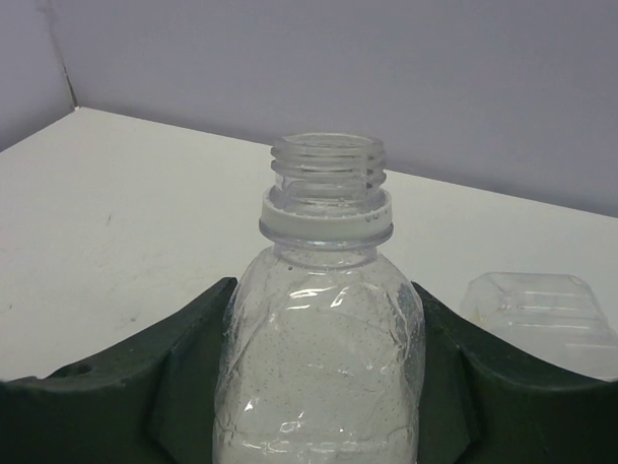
Input: How far apart, point to point, are point [250, 457] and point [590, 239]? [mm]
Output: 439
Input: Which of these is closer to the viewer: point [216, 144] or point [250, 457]?
Output: point [250, 457]
Input: How far into the scene is point [505, 454], counting from the camera? [mm]
Output: 61
Input: Depth check: which is nearer the camera, point [61, 174] or point [376, 457]?
Output: point [376, 457]
Input: For my depth test, please say which of point [590, 239] and point [28, 412] is the farther object.
Output: point [590, 239]
